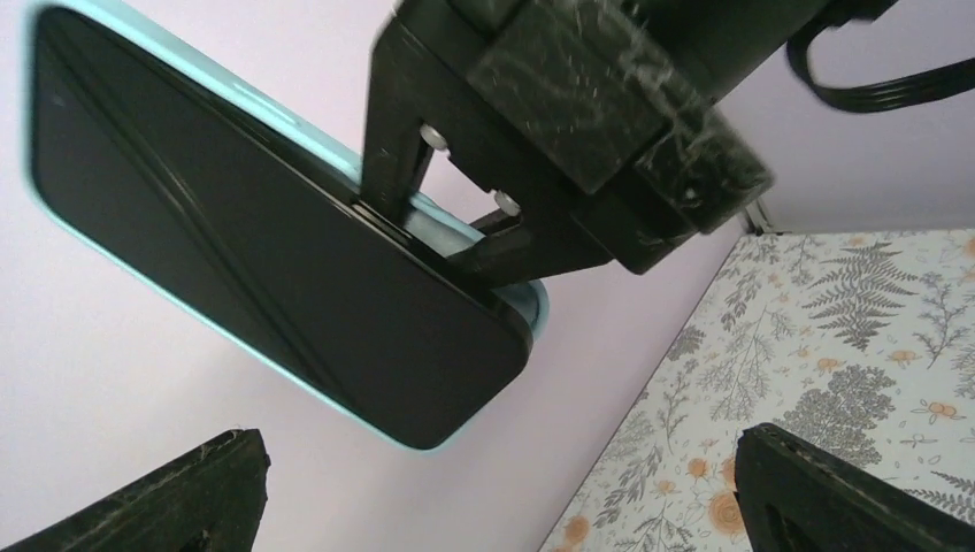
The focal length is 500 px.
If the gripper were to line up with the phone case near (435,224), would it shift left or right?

Left.

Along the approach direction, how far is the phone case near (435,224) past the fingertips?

56 mm.

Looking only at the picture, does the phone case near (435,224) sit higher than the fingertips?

Yes.

